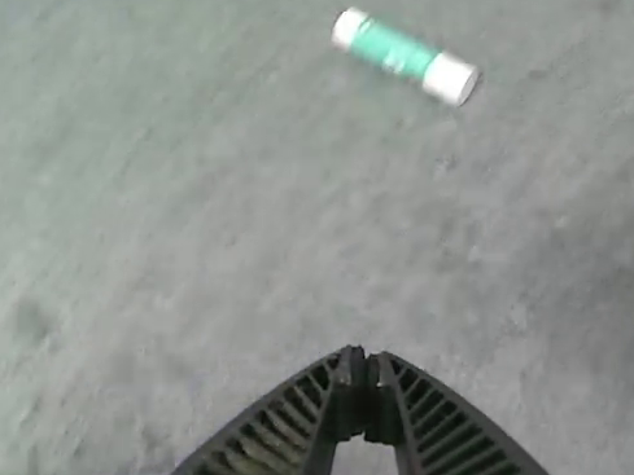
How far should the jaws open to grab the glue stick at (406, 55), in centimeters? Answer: 2.2 centimeters
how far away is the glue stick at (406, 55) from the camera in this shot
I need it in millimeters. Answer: 322 millimeters
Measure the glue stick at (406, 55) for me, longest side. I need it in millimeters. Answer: 89 millimeters
